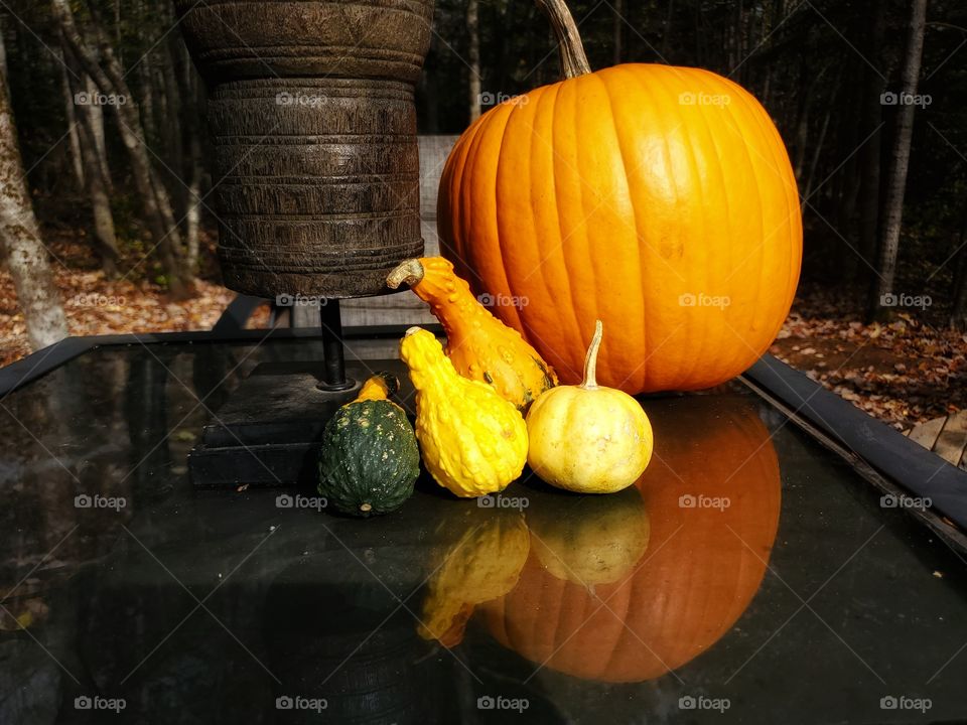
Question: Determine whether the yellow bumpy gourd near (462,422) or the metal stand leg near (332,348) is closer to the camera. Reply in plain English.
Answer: The yellow bumpy gourd is nearer the lens.

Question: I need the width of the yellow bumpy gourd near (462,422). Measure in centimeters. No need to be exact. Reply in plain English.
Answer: Around 7 cm across.

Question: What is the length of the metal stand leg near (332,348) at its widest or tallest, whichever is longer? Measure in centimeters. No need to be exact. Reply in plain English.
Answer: around 7 cm

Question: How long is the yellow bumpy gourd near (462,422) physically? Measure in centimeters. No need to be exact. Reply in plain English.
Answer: Around 13 cm, longest side.

